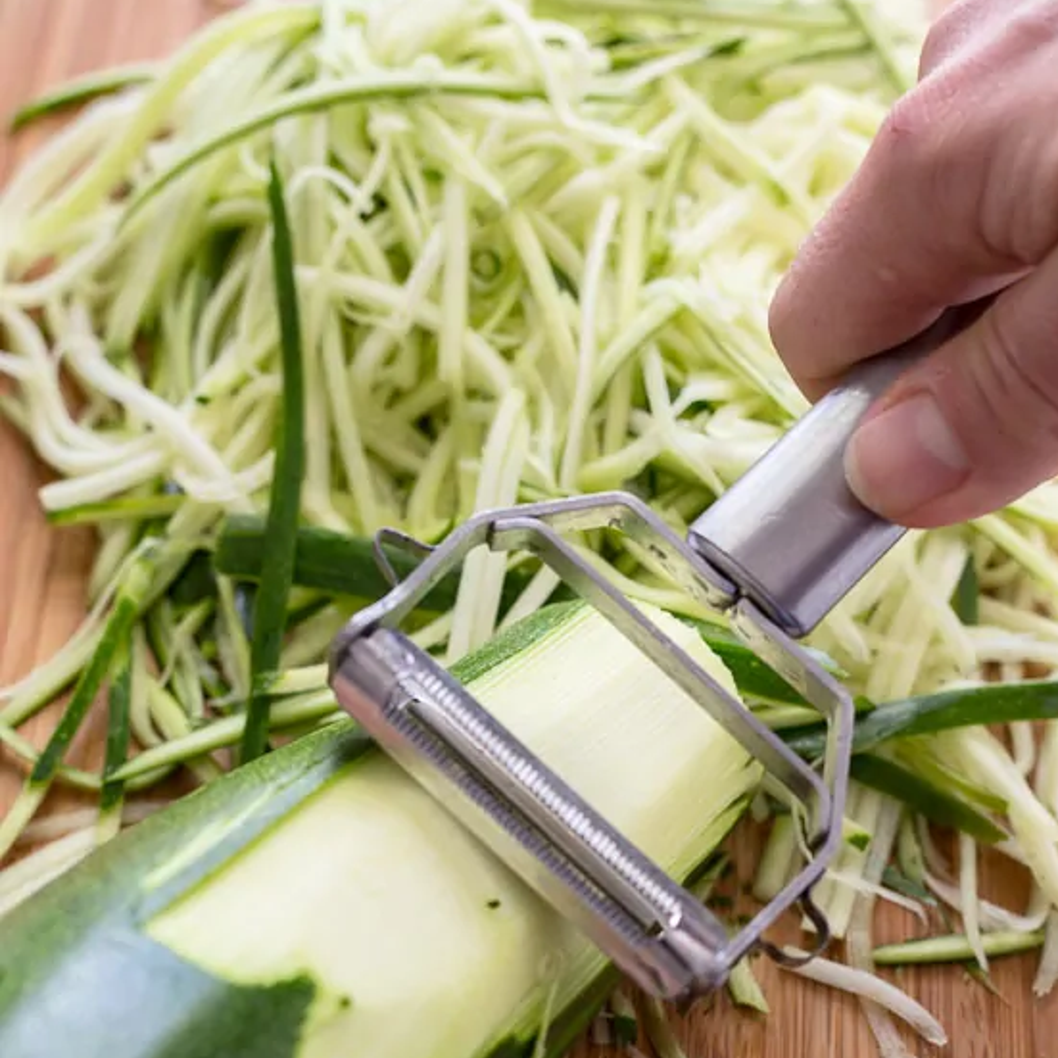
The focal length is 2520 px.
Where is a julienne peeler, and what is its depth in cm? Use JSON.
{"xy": [734, 578], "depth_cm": 35.9}
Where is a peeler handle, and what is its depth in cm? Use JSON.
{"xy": [813, 500], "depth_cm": 35.5}
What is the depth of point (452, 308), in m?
0.460
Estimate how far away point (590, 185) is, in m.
0.471
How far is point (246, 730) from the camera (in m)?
0.433
